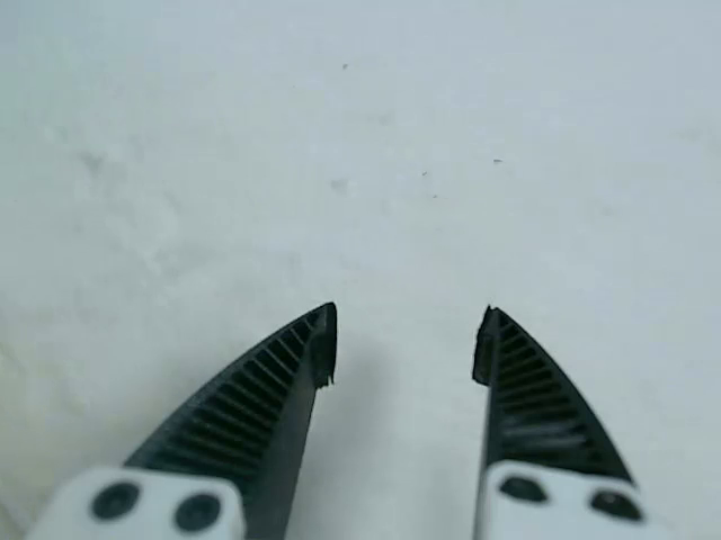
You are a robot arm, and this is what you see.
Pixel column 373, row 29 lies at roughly 214 mm from the camera.
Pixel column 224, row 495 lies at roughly 73 mm from the camera.
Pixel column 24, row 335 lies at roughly 165 mm from the camera.
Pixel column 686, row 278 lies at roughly 180 mm from the camera.
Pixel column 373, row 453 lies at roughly 157 mm from the camera.
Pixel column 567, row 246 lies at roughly 182 mm from the camera.
